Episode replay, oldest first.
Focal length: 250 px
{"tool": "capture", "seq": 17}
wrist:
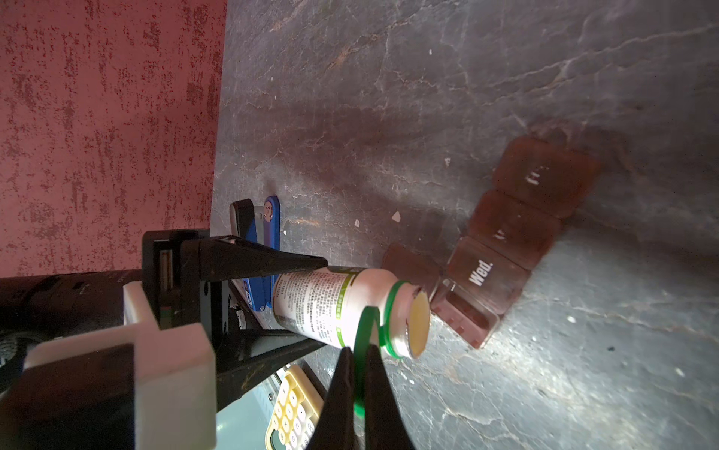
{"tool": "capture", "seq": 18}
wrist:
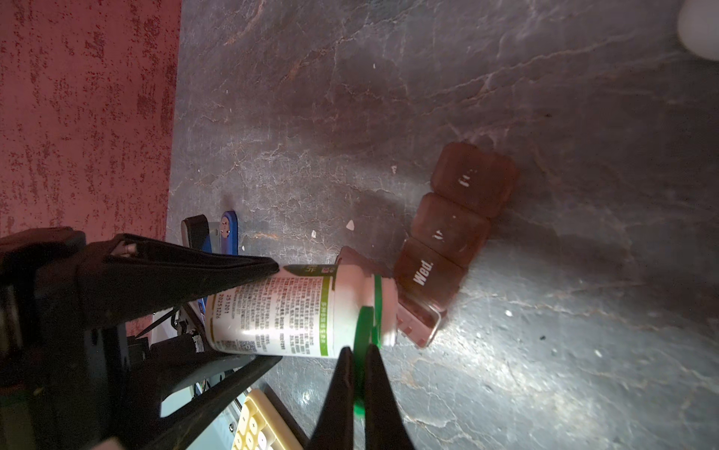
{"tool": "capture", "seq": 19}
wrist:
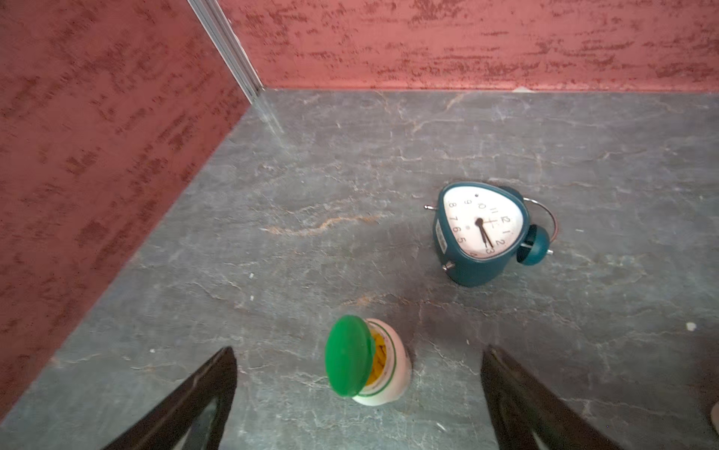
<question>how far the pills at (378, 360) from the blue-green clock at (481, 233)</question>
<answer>Around 0.149 m</answer>
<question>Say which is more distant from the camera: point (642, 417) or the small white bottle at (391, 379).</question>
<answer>Point (642, 417)</answer>
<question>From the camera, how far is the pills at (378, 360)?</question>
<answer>Around 0.144 m</answer>
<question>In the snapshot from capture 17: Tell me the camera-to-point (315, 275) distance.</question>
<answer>Around 0.170 m</answer>
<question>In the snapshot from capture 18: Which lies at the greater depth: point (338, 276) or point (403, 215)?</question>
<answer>Point (403, 215)</answer>
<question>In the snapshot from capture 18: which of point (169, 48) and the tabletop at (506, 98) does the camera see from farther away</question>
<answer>Point (169, 48)</answer>
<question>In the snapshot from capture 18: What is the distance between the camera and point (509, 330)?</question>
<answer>Around 0.144 m</answer>
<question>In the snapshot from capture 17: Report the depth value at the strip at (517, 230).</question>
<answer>Around 0.134 m</answer>
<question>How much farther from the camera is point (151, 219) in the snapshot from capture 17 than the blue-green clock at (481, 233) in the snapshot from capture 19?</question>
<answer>0.345 m</answer>
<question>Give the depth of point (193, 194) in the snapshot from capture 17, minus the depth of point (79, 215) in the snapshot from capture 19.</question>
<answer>0.224 m</answer>
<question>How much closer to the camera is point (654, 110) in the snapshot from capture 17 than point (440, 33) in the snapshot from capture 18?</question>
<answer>0.052 m</answer>
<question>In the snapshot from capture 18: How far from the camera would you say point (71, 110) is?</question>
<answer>Around 0.453 m</answer>
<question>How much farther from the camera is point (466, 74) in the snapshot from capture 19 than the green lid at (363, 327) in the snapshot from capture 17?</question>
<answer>0.318 m</answer>
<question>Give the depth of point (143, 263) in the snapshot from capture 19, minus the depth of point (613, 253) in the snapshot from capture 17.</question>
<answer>0.271 m</answer>
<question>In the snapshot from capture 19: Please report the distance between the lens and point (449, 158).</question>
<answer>Around 0.349 m</answer>
